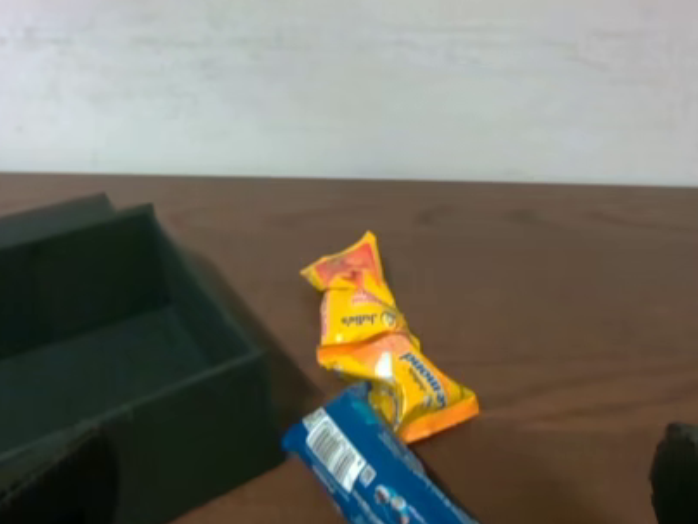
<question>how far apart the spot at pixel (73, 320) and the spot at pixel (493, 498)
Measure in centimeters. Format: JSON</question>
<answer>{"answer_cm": 29.3}</answer>
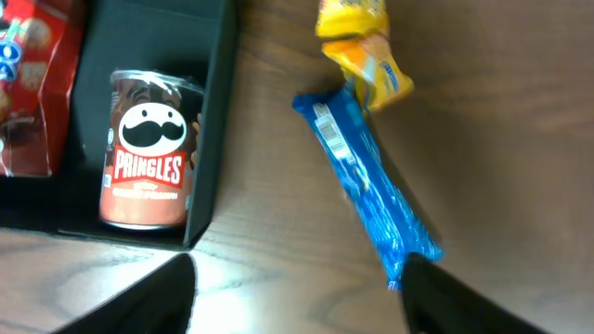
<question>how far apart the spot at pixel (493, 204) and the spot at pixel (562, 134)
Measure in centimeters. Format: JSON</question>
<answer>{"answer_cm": 10.6}</answer>
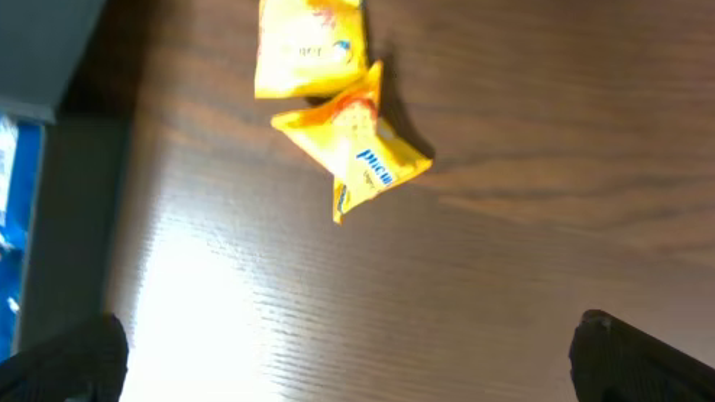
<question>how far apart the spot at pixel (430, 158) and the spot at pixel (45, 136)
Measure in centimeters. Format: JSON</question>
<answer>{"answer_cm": 19.6}</answer>
